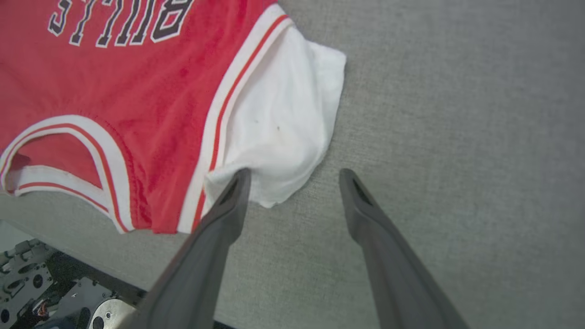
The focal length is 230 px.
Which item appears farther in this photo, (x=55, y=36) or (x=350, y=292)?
(x=55, y=36)

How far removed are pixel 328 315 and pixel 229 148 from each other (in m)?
0.119

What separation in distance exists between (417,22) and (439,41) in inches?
0.75

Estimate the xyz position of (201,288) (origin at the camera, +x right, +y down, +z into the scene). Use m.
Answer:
(-0.024, 0.034, 0.059)

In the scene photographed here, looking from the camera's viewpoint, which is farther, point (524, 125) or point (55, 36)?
point (55, 36)

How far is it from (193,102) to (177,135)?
0.082 feet

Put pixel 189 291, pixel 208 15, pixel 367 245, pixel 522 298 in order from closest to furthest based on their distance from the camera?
pixel 189 291 → pixel 367 245 → pixel 522 298 → pixel 208 15

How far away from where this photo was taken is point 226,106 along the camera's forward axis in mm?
144

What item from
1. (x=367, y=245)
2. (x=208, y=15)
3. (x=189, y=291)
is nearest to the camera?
(x=189, y=291)

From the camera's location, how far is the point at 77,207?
0.160m

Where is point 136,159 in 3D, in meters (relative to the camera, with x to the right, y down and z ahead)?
(-0.108, -0.002, 0.152)

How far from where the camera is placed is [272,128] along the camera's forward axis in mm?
136

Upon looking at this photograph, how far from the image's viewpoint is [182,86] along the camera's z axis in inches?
6.06

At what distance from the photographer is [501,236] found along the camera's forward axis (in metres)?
0.118

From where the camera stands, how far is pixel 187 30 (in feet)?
0.511

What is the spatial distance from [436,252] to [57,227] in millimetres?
267

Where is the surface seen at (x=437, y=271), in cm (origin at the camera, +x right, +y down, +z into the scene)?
(8.3, 6.2, 12.3)

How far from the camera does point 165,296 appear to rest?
0.178 ft

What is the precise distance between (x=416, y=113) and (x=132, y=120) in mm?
192

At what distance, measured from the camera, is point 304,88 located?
13.6 cm

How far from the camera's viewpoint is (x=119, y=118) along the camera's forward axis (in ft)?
0.522

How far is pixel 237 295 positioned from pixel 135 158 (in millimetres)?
115

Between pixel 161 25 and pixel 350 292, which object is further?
pixel 161 25
